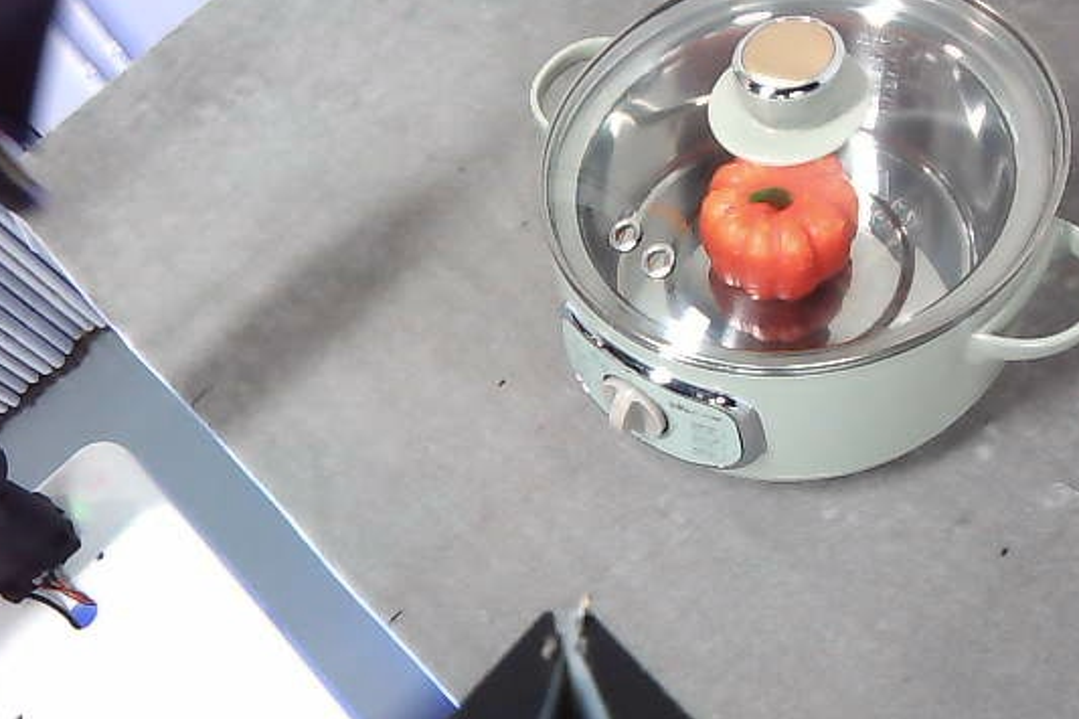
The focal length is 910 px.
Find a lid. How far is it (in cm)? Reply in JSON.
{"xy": [956, 158], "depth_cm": 46.6}
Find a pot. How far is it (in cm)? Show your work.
Location: (855, 402)
Edges: (563, 292), (1070, 142)
Apparent size = sqrt((1070 - 563)**2 + (292 - 142)**2) = 529 px
Physical size ~ 23.0 cm
Distance = focal length * physical size / apparent size = 910 * 23.0 / 529 = 39.6 cm
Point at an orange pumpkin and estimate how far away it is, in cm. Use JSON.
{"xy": [778, 223], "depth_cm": 45.0}
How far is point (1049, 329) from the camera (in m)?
0.510
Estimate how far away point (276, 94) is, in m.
0.723
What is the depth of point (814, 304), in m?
0.492
